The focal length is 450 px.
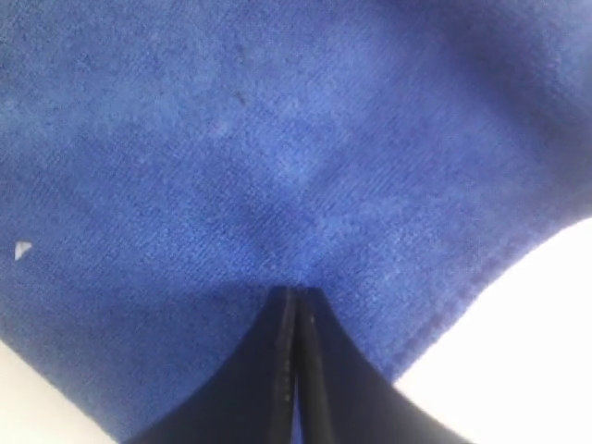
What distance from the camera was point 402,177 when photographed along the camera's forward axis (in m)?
0.115

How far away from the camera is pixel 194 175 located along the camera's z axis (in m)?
0.119

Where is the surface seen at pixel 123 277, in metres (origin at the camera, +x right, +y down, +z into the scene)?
(-0.046, 0.020, 0.123)

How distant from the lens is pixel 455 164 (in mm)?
114

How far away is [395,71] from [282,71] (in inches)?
1.10

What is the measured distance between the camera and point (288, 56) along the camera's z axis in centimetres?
11.3

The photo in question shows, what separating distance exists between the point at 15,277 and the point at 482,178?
0.414ft

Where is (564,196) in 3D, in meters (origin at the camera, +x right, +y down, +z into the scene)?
(0.066, -0.001, 0.113)

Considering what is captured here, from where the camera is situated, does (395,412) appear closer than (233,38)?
Yes

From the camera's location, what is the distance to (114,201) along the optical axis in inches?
4.78

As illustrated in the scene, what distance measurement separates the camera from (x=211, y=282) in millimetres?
121

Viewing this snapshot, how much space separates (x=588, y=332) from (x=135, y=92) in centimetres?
13.6

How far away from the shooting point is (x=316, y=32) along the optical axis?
0.112m

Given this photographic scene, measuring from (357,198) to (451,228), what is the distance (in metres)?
0.025

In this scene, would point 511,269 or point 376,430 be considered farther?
point 511,269

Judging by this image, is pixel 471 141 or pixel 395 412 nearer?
pixel 395 412

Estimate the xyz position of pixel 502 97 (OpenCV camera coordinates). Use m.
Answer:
(0.050, -0.025, 0.111)

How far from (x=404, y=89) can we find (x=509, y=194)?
3.7 cm

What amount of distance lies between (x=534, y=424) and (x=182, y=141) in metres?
0.125

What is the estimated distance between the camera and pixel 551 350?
126 mm

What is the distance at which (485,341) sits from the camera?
0.128 meters
